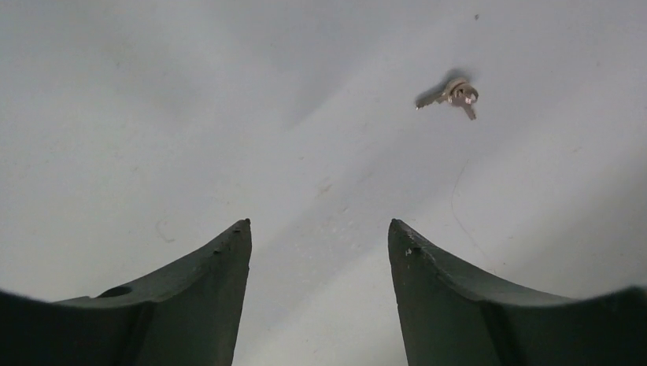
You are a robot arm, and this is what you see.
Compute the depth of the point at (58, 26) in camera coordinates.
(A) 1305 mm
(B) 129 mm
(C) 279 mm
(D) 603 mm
B
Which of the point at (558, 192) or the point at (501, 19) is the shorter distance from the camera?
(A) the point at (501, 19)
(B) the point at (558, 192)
A
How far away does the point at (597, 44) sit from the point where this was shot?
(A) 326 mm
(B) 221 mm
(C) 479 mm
B
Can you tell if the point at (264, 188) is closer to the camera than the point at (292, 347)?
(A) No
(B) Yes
B
